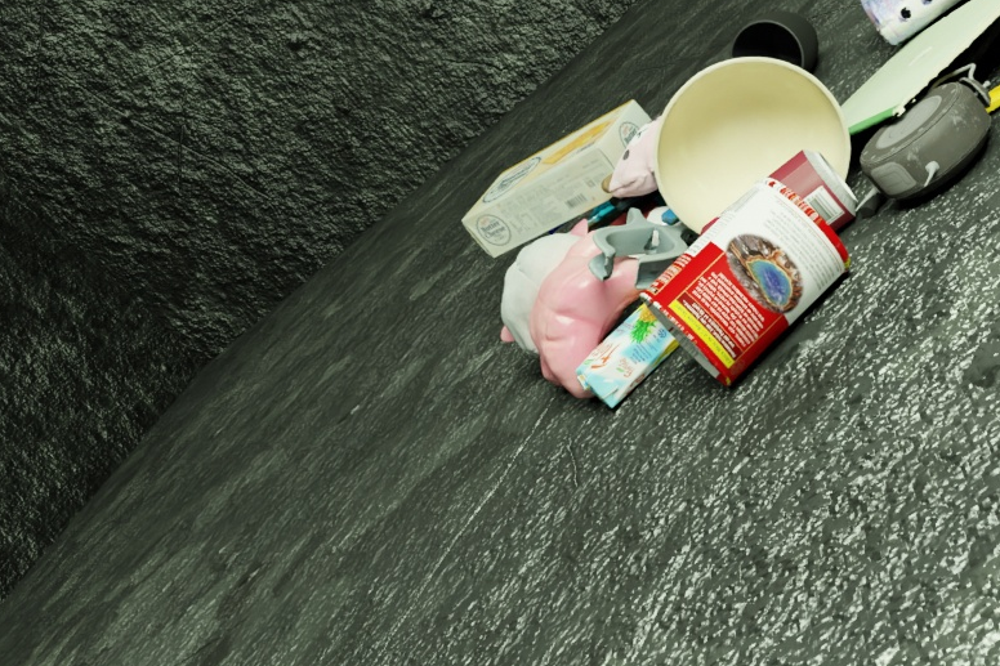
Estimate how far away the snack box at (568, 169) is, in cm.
123.8
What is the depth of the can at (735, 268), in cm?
79.7
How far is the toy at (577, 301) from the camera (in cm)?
102.7
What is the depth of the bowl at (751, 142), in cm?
93.3
